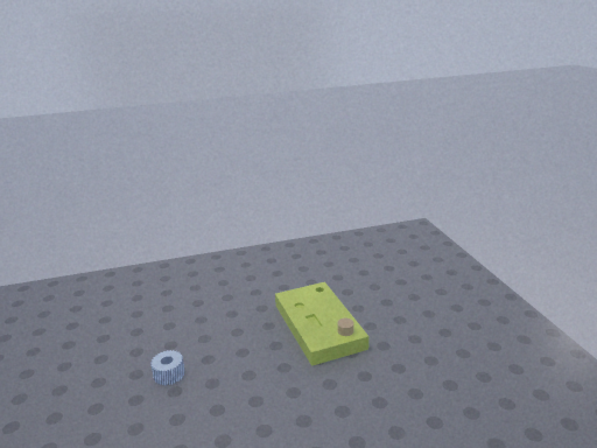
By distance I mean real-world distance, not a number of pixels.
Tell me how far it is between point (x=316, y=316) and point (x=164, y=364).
about 7.9 inches
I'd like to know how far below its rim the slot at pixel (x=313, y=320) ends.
about 0.2 inches
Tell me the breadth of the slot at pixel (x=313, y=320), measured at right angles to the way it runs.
about 0.5 inches
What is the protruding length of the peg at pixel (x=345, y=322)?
about 0.5 inches
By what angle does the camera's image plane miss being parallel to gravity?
about 26°
